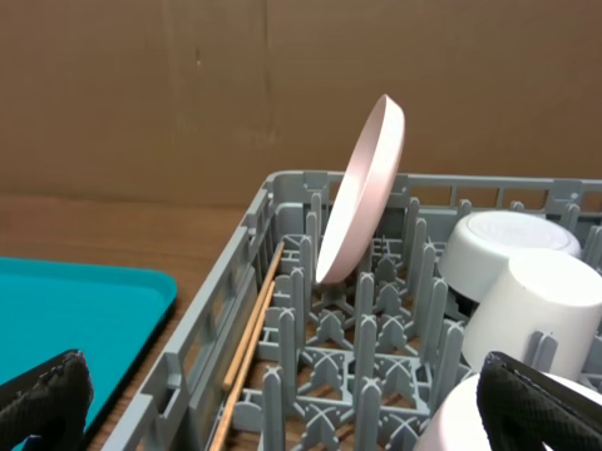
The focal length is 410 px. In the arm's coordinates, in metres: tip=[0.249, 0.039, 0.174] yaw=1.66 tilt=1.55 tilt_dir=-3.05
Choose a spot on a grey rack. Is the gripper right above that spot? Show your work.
Grey rack: pixel (343, 330)
Where the gripper would land: below the picture
Error right in the picture ≈ 0.049 m
Error up in the picture ≈ 0.206 m
Picture right, in the arm's axes = (cos(yaw), sin(yaw)) = (cos(1.66), sin(1.66)) = (-0.089, 0.996)
Picture up, in the arm's axes = (-sin(yaw), cos(yaw)) = (-0.996, -0.089)
Move = error right × picture right + error up × picture up = 0.049 × (-0.089, 0.996) + 0.206 × (-0.996, -0.089) = (-0.210, 0.030) m
New position = tip + move = (0.249, 0.039) + (-0.210, 0.030) = (0.039, 0.069) m
Distance to move = √((-0.210)² + 0.030²) = 0.212 m
Lined up (within 0.02 m)? 0.212 ≥ 0.02, so no
